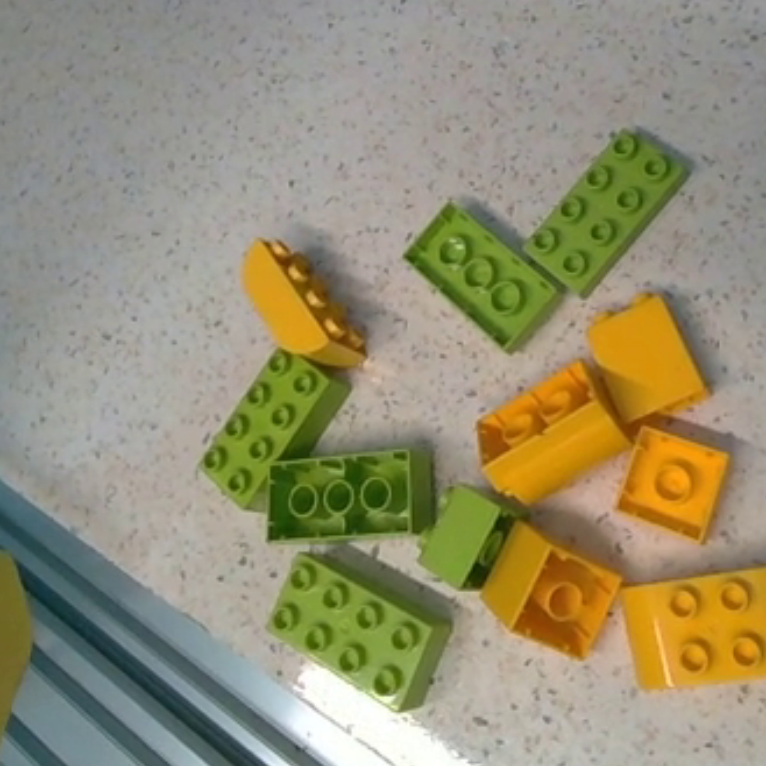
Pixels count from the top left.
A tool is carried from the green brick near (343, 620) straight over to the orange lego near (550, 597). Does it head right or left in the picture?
right
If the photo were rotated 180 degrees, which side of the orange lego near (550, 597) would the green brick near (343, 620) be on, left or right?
right
